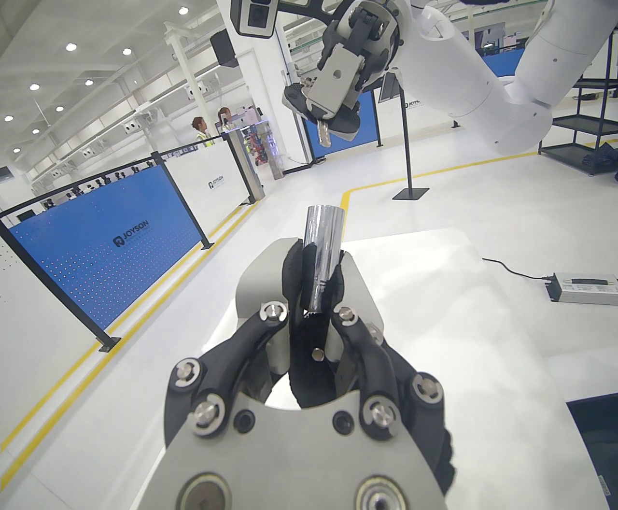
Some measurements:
Nearer to camera: the shiny chrome lock cylinder at (323, 261), or the flat silver key at (325, 134)?
a. the flat silver key b. the shiny chrome lock cylinder
Answer: b
From the camera's point of view, how much farther is the spot at (368, 136) than the spot at (144, 271)?
a. 119 centimetres b. 249 centimetres
Answer: b
Is the spot at (383, 252) more distant from the camera than 30 centimetres?
a. No b. Yes
Answer: b
I'm wondering how far the shiny chrome lock cylinder at (323, 261) is from the flat silver key at (325, 134).
a. 19 centimetres b. 2 centimetres c. 5 centimetres d. 9 centimetres
Answer: d
Is the spot at (526, 31) more than 740 centimetres from where the picture was taken?
a. No b. Yes
Answer: a
